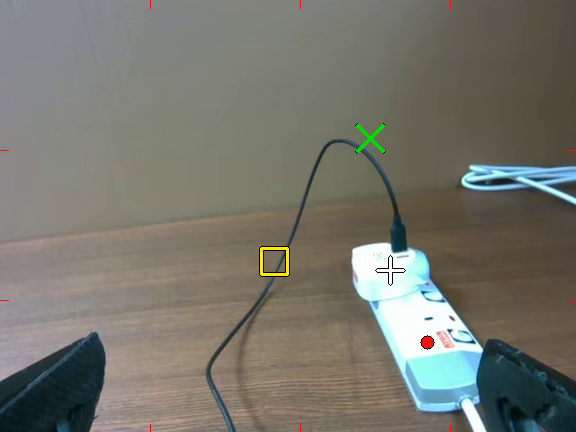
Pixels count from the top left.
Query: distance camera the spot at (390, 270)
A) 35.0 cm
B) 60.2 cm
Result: A) 35.0 cm
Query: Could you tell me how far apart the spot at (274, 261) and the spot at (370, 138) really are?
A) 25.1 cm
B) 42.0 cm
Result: A) 25.1 cm
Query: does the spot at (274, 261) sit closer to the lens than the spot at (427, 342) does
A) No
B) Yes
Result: A) No
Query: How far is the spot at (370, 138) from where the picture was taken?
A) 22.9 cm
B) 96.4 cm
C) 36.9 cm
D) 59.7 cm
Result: D) 59.7 cm
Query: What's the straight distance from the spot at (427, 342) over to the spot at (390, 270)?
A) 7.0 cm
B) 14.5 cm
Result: A) 7.0 cm
